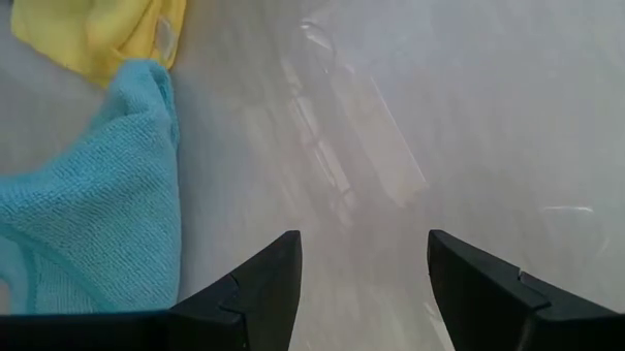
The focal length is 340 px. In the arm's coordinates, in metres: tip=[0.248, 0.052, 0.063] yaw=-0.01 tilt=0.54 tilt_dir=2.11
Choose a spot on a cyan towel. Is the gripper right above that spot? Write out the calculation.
Cyan towel: at (90, 225)
Where the gripper would land: (397, 234)
Error right in the image ≈ -0.143 m
Error up in the image ≈ 0.005 m
Image right, in the arm's axes = (cos(yaw), sin(yaw)) = (cos(-0.01), sin(-0.01)) = (1.000, -0.010)
Image up, in the arm's axes = (-sin(yaw), cos(yaw)) = (0.010, 1.000)
Move = error right × image right + error up × image up = -0.143 × (1.000, -0.010) + 0.005 × (0.010, 1.000) = (-0.143, 0.006) m
New position = tip + move = (0.248, 0.052) + (-0.143, 0.006) = (0.105, 0.058) m
Distance to move = √((-0.143)² + 0.006²) = 0.143 m
Lined up (within 0.02 m)? 0.143 ≥ 0.02, so no
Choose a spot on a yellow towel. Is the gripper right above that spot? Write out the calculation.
Yellow towel: at (90, 32)
Where the gripper would land: (397, 234)
Error right in the image ≈ -0.187 m
Error up in the image ≈ 0.125 m
Image right, in the arm's axes = (cos(yaw), sin(yaw)) = (cos(-0.01), sin(-0.01)) = (1.000, -0.010)
Image up, in the arm's axes = (-sin(yaw), cos(yaw)) = (0.010, 1.000)
Move = error right × image right + error up × image up = -0.187 × (1.000, -0.010) + 0.125 × (0.010, 1.000) = (-0.186, 0.127) m
New position = tip + move = (0.248, 0.052) + (-0.186, 0.127) = (0.062, 0.179) m
Distance to move = √((-0.186)² + 0.127²) = 0.225 m
Lined up (within 0.02 m)? 0.225 ≥ 0.02, so no
